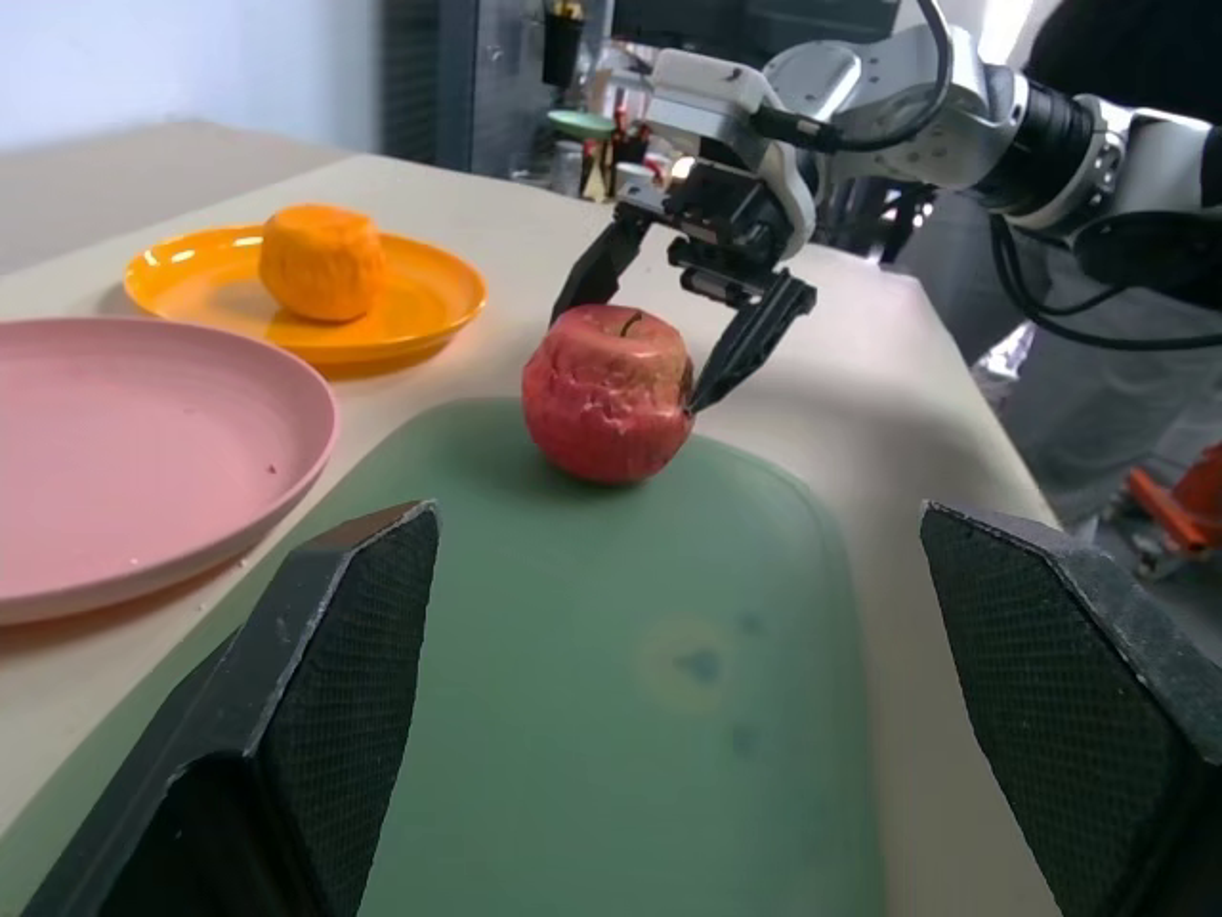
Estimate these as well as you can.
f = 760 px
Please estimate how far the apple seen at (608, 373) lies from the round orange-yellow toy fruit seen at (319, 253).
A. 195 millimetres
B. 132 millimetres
A
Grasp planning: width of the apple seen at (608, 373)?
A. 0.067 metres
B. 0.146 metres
A
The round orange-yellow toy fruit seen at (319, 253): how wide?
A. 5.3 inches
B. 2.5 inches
B
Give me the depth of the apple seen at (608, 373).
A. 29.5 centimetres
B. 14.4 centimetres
A
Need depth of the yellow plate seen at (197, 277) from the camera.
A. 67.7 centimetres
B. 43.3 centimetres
B
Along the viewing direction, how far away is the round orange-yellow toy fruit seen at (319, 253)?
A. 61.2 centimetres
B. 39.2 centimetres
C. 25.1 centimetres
B
